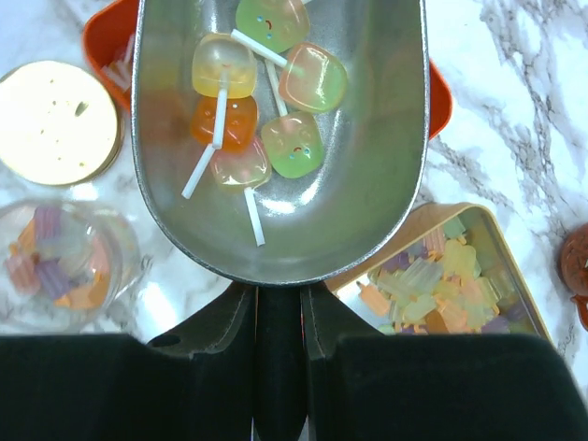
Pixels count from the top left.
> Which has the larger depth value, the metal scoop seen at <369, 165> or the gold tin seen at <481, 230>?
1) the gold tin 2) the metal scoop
1)
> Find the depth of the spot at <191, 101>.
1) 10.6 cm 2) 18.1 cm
1)
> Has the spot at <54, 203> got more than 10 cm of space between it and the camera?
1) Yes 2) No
1)
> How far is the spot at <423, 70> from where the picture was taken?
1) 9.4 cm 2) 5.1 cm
1)
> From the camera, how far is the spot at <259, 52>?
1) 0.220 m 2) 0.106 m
2)
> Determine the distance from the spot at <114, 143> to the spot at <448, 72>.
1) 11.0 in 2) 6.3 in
1)
